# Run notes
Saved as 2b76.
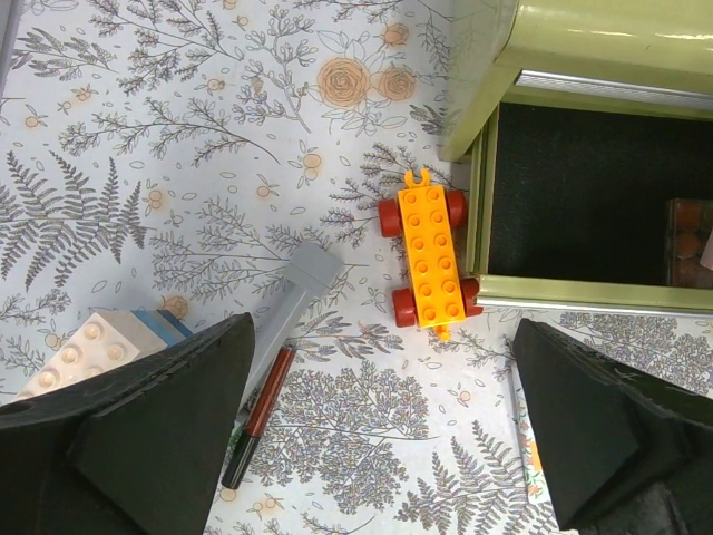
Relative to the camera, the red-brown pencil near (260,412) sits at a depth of 33 cm.
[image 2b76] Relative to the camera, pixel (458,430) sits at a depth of 34 cm.
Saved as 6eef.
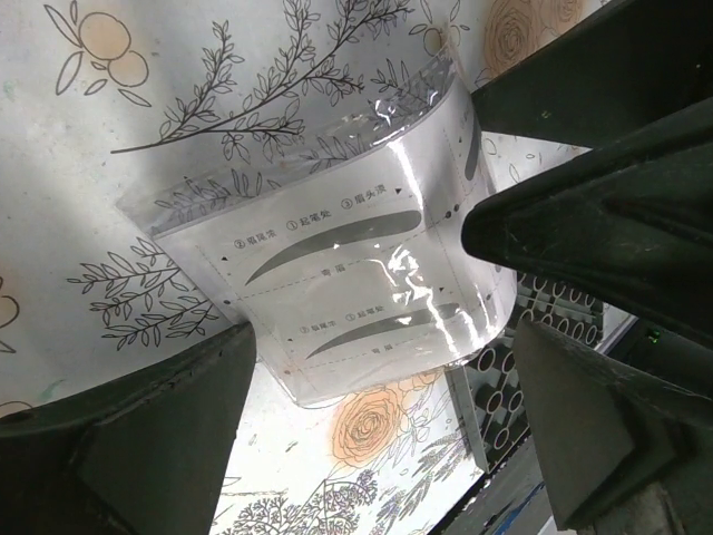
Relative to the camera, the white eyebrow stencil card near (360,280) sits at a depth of 14 cm.
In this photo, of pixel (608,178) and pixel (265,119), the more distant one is pixel (265,119).
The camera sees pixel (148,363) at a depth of 14 cm.
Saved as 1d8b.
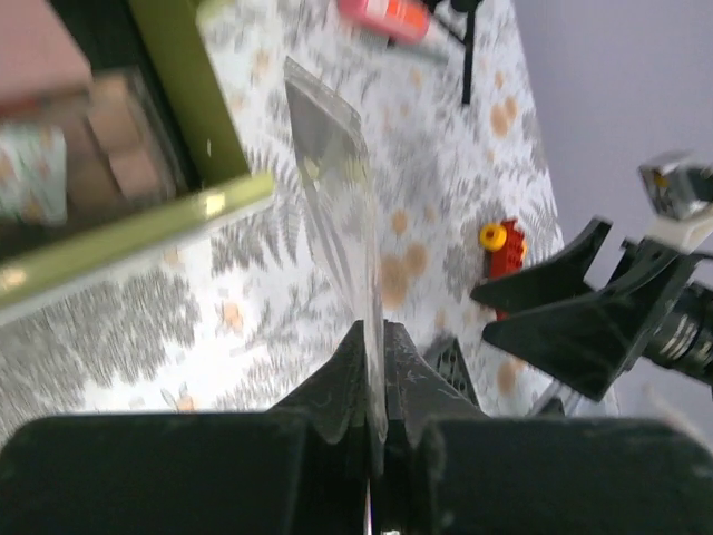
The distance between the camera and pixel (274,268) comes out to 34 cm.
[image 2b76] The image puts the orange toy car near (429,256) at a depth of 32 cm.
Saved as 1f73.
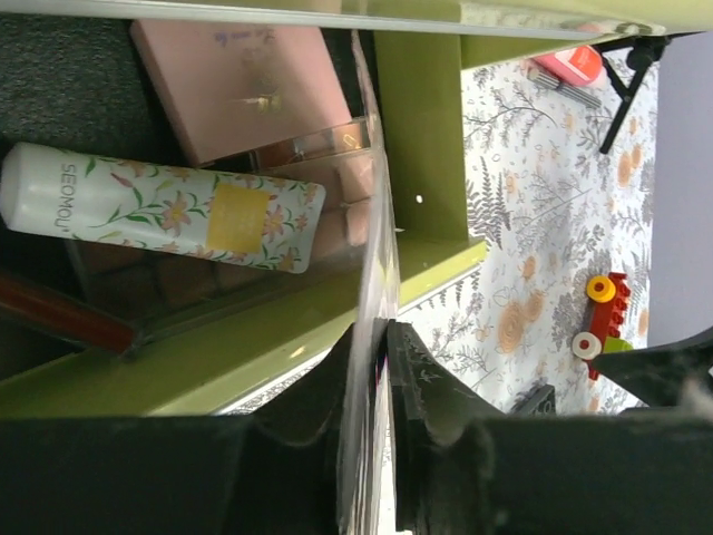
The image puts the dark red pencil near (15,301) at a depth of 15 cm.
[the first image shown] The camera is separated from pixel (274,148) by 36 cm.
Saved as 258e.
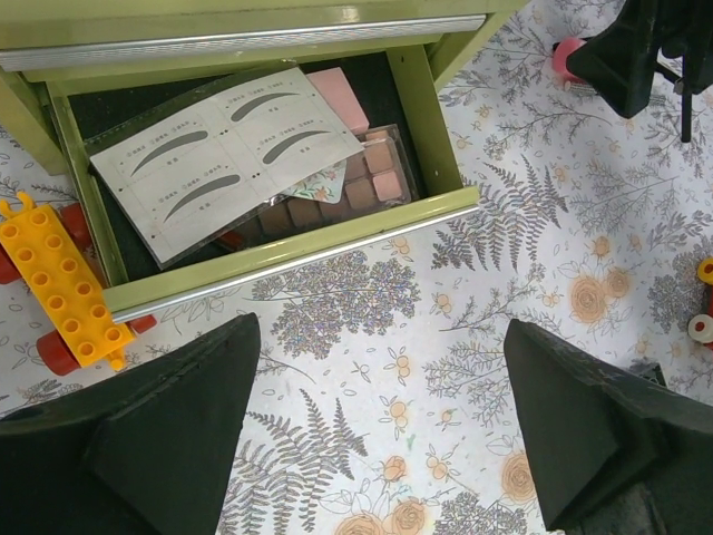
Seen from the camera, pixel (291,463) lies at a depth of 34 cm.
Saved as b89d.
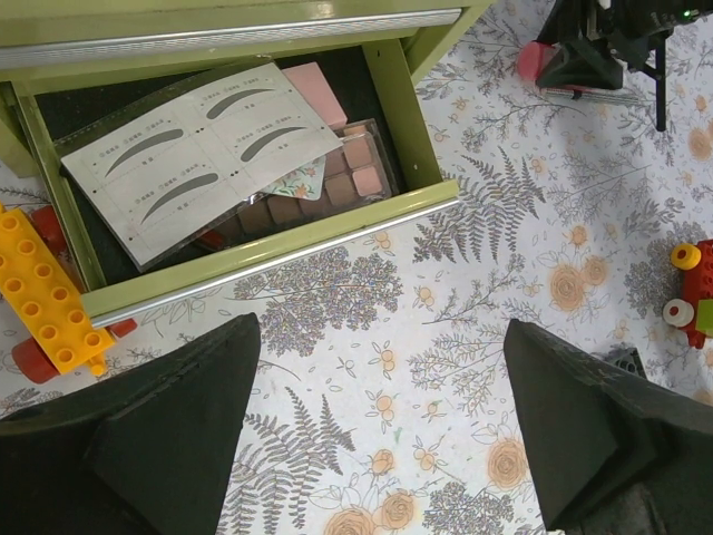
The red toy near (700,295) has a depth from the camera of 47 cm.
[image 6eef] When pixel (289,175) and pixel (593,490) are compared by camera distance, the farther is pixel (289,175).
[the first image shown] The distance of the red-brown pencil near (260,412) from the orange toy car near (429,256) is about 16 cm.
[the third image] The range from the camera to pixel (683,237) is 29 cm.
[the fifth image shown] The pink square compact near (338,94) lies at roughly 35 cm from the camera.
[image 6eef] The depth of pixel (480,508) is 30 cm.
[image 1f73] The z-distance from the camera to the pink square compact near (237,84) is 18 cm.
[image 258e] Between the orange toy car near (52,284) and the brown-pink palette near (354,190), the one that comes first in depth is the orange toy car.
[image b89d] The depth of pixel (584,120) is 48 cm.
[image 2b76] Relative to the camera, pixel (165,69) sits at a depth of 37 cm.
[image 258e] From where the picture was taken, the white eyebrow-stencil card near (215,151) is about 31 cm away.
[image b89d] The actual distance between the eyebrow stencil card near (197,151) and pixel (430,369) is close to 24 cm.
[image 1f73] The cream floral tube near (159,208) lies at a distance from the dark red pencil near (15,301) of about 5 cm.
